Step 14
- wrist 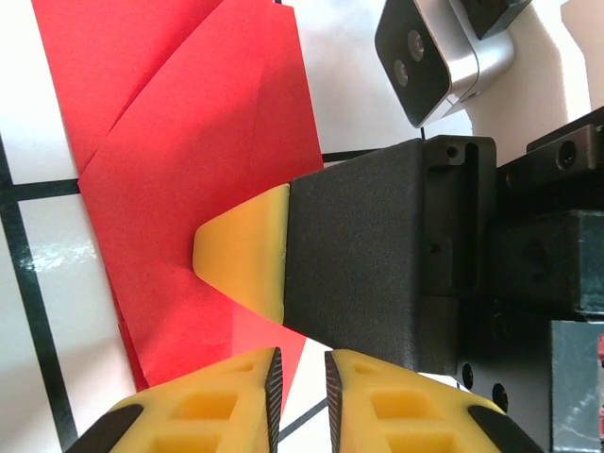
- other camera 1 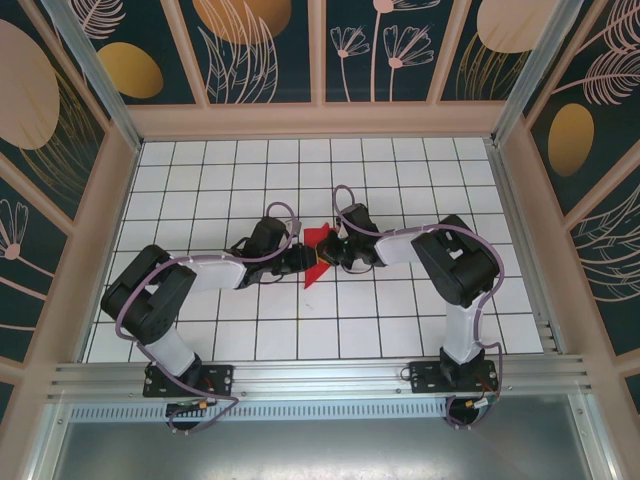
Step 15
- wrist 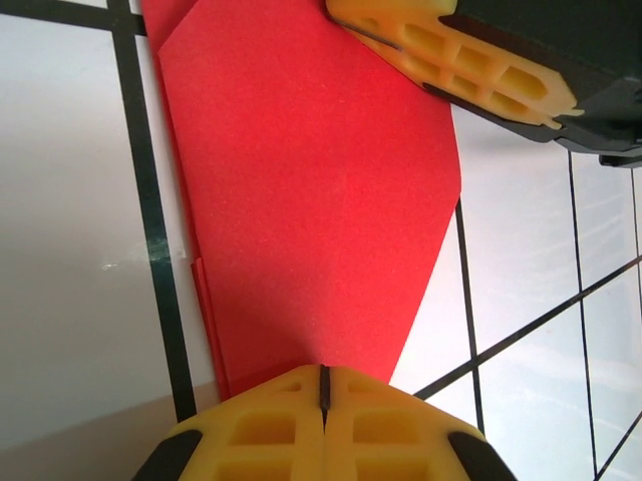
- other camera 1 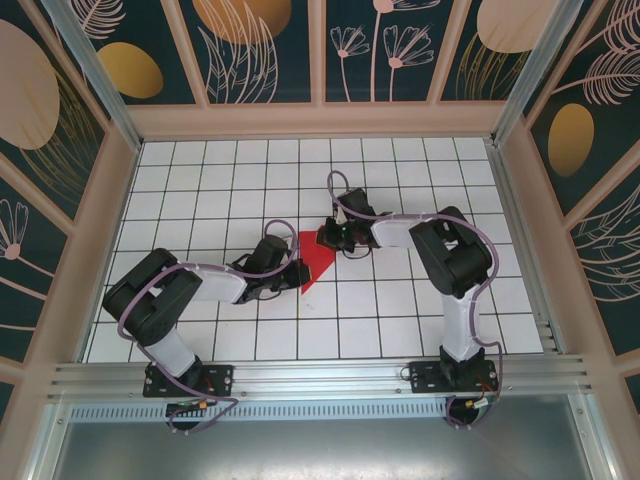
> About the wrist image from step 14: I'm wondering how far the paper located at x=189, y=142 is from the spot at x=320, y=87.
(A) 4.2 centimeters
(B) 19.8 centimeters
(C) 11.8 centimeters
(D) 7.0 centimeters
D
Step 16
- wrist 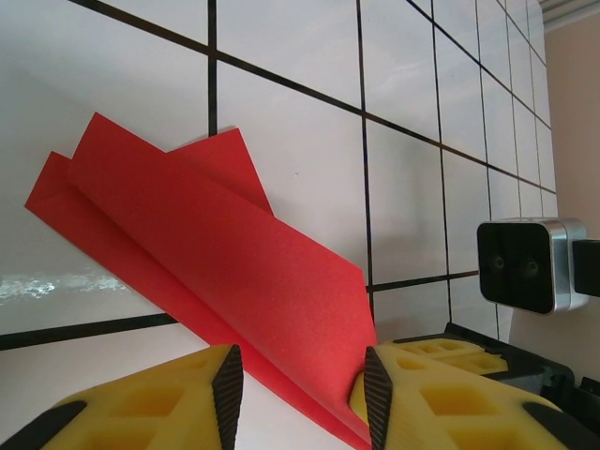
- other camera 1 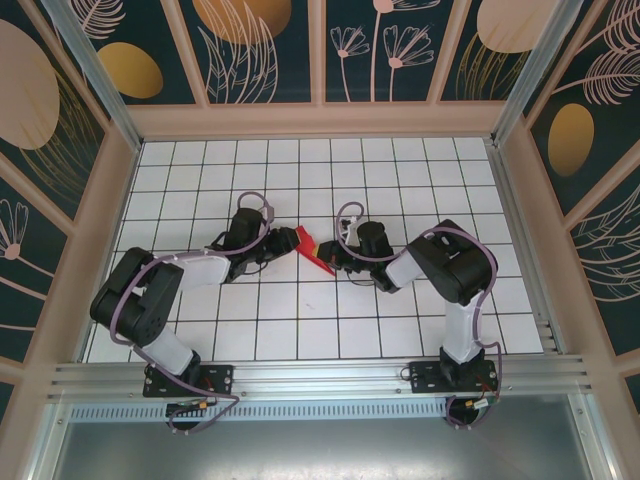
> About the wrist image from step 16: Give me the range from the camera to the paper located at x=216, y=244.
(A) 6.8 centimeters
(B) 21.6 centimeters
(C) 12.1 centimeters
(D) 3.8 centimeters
C
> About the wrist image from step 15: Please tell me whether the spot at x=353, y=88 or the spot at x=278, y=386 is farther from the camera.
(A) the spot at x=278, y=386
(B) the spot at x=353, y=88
B
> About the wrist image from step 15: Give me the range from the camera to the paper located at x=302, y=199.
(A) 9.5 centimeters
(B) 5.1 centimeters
A
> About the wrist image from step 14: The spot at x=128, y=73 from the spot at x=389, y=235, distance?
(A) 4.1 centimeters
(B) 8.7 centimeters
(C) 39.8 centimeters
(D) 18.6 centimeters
B
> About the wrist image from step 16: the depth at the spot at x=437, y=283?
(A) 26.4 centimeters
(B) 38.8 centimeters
A
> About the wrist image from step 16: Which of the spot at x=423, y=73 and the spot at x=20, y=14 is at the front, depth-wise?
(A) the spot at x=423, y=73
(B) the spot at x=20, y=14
B
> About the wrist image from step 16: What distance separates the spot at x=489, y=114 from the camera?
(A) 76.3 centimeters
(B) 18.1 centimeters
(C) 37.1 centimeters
C
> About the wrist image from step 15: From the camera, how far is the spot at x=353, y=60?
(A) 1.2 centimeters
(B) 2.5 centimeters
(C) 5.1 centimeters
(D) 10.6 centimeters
D
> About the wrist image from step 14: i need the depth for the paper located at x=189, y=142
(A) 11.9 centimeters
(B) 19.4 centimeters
A
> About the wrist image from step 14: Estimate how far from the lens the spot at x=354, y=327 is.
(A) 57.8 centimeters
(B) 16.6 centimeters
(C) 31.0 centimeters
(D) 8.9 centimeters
D
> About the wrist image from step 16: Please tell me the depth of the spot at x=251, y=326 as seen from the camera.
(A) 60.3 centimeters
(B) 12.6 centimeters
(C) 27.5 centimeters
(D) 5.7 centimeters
B
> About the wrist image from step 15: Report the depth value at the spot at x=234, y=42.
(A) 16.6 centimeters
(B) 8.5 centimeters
B
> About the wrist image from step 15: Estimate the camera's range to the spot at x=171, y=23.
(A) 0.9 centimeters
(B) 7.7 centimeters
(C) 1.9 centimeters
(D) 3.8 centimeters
B
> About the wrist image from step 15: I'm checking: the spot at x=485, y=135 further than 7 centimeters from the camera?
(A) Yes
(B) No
A
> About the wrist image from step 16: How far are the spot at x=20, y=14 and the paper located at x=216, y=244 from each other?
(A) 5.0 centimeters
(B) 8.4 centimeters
B
